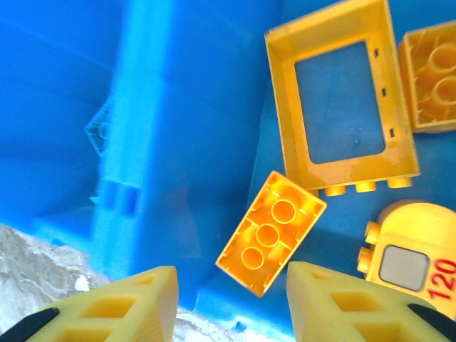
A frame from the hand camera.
Q1. To reach the rounded yellow brick seen at (410, 260), which way would the blue bin seen at (178, 128) need to slide across the image, right or left?
A1. right

Q2. As seen in this image, should the gripper go up or down to move away from the blue bin seen at (178, 128)?
A2. down

